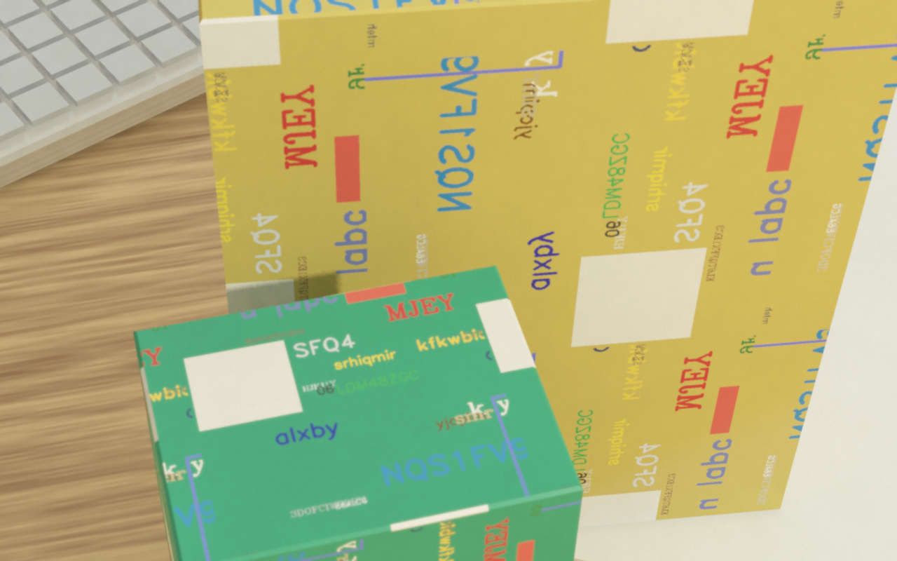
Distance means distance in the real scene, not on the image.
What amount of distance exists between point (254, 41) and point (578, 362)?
152 millimetres

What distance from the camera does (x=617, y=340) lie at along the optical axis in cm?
50.7

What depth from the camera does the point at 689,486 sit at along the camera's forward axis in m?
0.566

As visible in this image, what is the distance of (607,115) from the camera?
0.442 m

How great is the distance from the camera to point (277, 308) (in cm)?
41.0

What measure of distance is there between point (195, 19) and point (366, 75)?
12.21 inches

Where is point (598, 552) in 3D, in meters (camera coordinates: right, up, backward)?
(0.048, -0.086, -0.569)

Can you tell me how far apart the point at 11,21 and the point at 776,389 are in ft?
1.157

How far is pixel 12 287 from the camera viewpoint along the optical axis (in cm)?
64.1

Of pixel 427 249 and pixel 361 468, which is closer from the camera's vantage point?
pixel 361 468

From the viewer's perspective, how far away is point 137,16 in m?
0.717

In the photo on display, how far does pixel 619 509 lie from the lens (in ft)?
1.871

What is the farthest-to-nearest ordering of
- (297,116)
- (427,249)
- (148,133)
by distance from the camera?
(148,133) > (427,249) > (297,116)

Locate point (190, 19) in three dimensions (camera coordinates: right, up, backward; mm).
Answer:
(-103, 104, -716)

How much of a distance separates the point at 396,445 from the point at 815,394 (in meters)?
0.268

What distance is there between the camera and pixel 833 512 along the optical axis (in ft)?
1.910

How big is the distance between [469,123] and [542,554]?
4.30 inches

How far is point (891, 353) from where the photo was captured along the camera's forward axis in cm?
62.8

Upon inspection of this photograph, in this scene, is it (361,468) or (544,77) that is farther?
(544,77)

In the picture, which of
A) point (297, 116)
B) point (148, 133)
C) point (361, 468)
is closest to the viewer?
point (361, 468)

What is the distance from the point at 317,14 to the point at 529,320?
12.5 cm

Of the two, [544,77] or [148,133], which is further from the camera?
[148,133]

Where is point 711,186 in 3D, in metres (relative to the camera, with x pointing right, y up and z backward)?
(0.068, 0.024, -0.465)
